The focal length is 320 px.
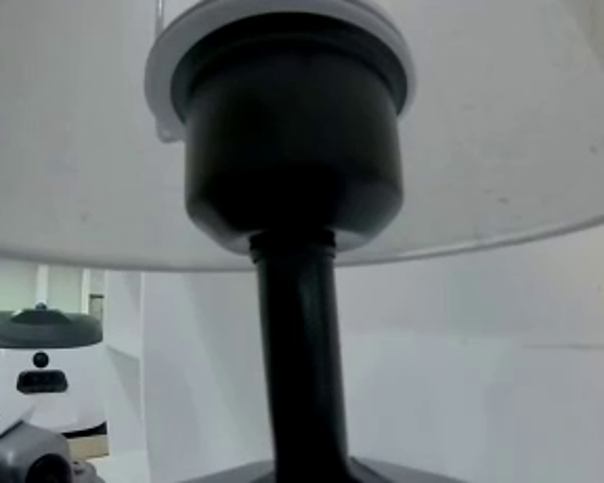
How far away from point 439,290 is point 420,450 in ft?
0.68

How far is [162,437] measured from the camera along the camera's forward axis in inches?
13.63

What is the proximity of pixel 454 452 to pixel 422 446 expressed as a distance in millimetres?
43

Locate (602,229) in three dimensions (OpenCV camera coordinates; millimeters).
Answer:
(297, -26, 245)

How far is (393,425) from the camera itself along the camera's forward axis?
36.5 cm

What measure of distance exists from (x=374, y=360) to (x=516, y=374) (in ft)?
0.62

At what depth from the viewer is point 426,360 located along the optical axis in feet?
1.17

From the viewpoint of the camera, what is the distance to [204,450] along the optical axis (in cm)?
38.0

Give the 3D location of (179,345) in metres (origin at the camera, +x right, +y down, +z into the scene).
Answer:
(-0.165, 0.133, 0.391)

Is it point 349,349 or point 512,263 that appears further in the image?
point 349,349

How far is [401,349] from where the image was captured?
38.3cm

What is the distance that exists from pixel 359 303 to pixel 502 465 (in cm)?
28.1

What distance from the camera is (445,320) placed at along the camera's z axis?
13.77 inches

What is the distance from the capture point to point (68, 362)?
877 millimetres

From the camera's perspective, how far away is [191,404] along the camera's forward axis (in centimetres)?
38.3

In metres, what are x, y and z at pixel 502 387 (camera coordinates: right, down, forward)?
(0.221, 0.152, 0.283)

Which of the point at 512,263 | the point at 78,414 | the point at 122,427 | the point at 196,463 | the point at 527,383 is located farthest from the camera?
the point at 78,414

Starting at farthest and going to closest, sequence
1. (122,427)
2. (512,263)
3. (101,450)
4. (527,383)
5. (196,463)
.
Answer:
(101,450)
(122,427)
(196,463)
(512,263)
(527,383)

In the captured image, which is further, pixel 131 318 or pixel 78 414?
pixel 78 414

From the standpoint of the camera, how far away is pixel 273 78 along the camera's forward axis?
85 millimetres

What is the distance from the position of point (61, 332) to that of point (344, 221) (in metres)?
1.18

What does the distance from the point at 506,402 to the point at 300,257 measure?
1.111 feet

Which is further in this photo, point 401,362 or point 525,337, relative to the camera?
point 401,362
